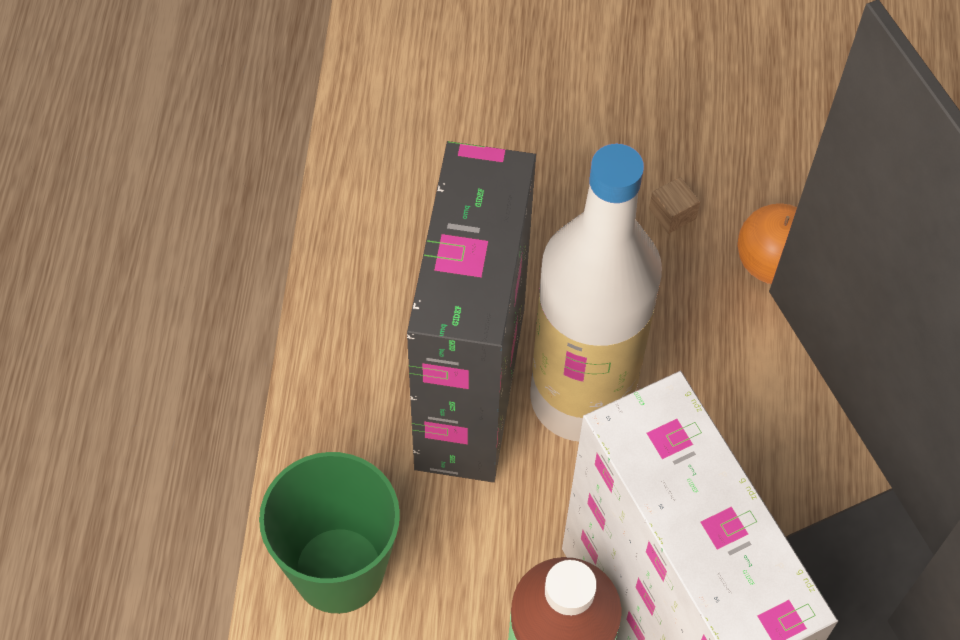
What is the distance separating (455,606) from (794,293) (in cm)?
31.5

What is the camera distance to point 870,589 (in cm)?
114.8

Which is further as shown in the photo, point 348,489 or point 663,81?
point 663,81

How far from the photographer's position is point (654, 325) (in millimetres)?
1255

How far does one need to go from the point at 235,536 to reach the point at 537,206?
2.687 feet

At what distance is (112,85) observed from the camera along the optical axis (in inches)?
89.56

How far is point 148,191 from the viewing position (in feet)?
7.201

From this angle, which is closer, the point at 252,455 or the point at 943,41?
the point at 943,41

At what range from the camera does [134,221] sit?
7.129 feet

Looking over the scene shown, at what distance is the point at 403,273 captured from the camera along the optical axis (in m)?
1.273

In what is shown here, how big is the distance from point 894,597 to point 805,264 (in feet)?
0.784

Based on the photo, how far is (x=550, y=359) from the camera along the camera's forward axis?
1123 millimetres

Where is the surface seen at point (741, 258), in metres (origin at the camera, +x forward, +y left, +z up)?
(1.255, -0.196, 0.046)

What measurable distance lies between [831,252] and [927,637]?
0.257 metres

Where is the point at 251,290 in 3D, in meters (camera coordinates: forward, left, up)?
(2.127, 0.290, 0.037)

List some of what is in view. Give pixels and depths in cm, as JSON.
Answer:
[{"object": "bottle", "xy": [595, 299], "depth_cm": 103.6}]

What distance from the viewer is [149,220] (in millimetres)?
2174

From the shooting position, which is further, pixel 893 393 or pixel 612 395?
pixel 612 395
